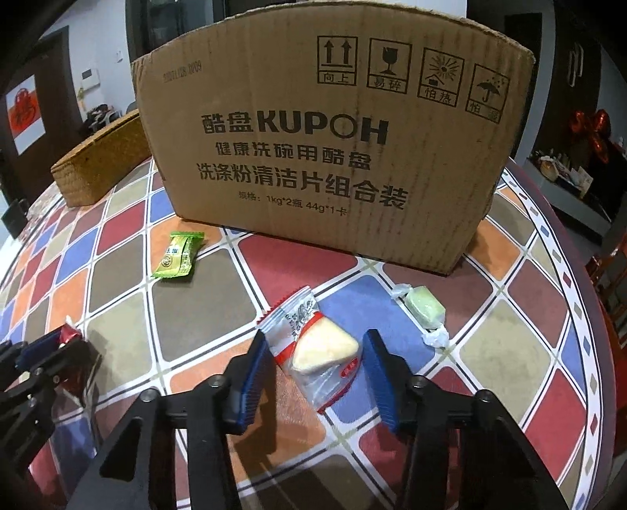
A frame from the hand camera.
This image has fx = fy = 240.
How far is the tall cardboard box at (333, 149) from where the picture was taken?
4.2 inches.
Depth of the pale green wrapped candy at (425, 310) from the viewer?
5.0 inches.
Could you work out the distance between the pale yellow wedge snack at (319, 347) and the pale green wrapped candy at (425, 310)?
2.6 inches.
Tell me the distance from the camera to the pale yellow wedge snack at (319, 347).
4.0 inches.
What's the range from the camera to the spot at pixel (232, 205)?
6.2 inches.
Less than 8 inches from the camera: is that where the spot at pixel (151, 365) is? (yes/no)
Yes.
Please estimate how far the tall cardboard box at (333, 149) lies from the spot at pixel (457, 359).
5.2 inches.
